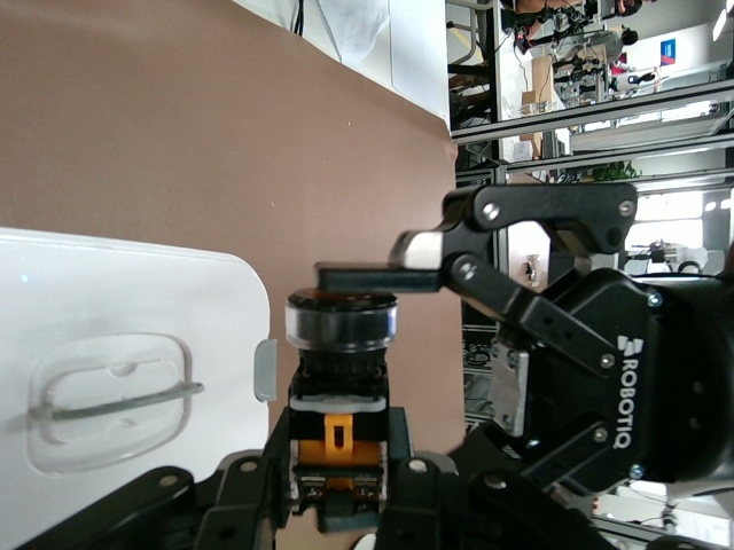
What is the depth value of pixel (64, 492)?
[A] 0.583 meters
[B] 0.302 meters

B

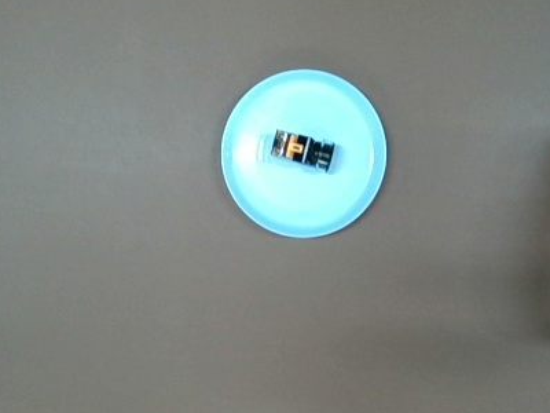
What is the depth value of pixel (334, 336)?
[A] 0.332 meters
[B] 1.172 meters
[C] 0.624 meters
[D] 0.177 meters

C

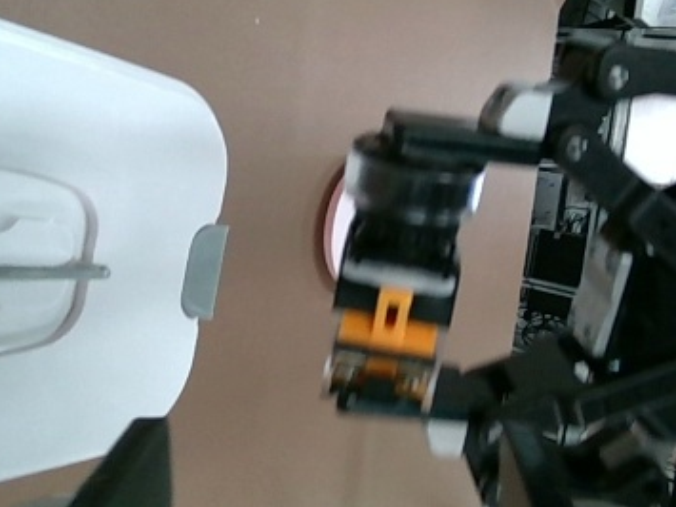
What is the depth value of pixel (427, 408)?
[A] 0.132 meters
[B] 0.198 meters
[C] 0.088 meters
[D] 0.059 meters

B

